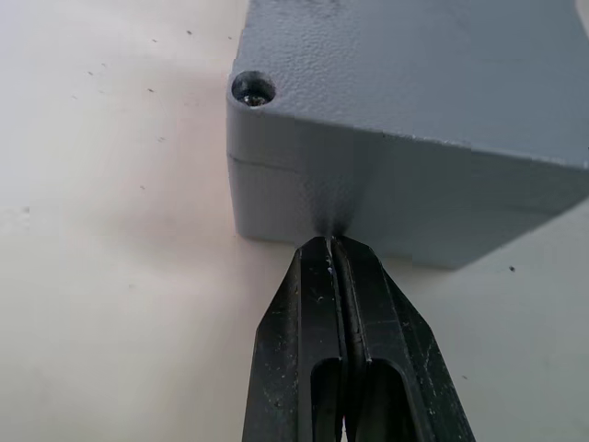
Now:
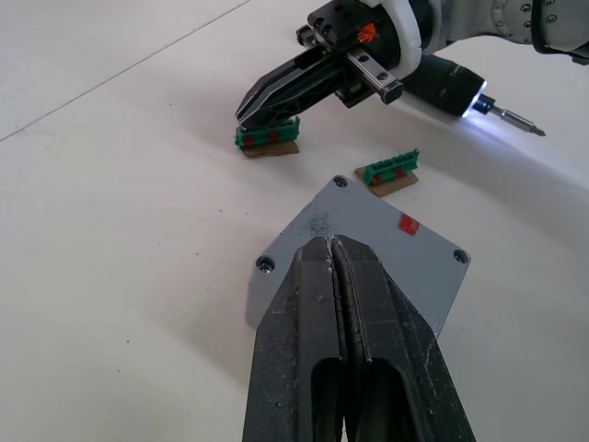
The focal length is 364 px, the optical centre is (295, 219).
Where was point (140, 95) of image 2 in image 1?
out of view
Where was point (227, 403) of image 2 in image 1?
[184, 302]
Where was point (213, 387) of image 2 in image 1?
[162, 276]
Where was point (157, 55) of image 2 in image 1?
out of view
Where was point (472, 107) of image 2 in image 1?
out of view
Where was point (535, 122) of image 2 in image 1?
out of view
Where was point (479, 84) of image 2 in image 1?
out of view
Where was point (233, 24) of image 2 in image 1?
out of view
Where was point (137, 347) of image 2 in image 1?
[41, 215]
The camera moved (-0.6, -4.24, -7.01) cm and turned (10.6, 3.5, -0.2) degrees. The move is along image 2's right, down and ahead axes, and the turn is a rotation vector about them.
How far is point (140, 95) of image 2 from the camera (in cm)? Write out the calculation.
Match in image 1: out of view, so can't triangulate
Depth ≈ 27.7 cm
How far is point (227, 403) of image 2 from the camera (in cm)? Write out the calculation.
Match in image 1: (184, 302)
Lens distortion: small
With the camera's turn undone = (184, 302) rotated by (-10.6, -3.5, 0.2) degrees = (151, 379)
Parallax in x = 151 − 227 = -76 px
Pixels from centre = 151 − 295 = -144 px
Depth = (focal length × move right − pixels from centre × move ahead) ÷ parallax = (364 × (-0.6) − (-144) × (-7.01)) ÷ (-76) = (-218.4 − 1009.44) ÷ (-76) = -1227.84 ÷ (-76) = 16.2 cm
